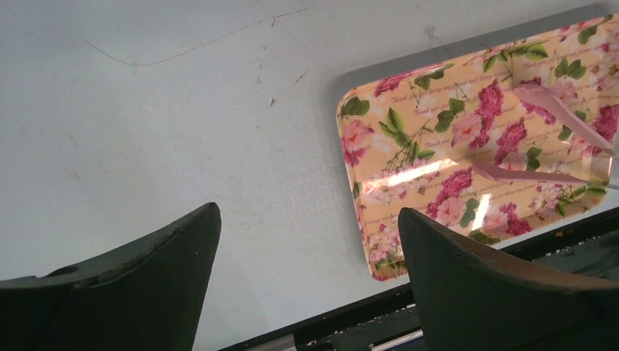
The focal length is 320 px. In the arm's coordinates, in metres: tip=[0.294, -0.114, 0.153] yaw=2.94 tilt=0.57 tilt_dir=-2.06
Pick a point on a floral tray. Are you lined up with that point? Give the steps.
Floral tray: pixel (433, 118)
Where the gripper would land: (279, 143)
Error right in the picture ~ 0.147 m
Error up in the picture ~ 0.020 m
Picture right, in the arm's axes = (cos(yaw), sin(yaw)) = (cos(2.94), sin(2.94)) = (-0.980, 0.200)
Picture up, in the arm's axes = (-sin(yaw), cos(yaw)) = (-0.200, -0.980)
Move = error right * picture right + error up * picture up = 0.147 * (-0.980, 0.200) + 0.020 * (-0.200, -0.980) = (-0.148, 0.010) m
Target = tip + move = (0.294, -0.114) + (-0.148, 0.010) = (0.146, -0.104) m
Length of the move = sqrt((-0.148)**2 + 0.010**2) = 0.148 m
Lined up (within 0.02 m)? 0.148 >= 0.02, so no
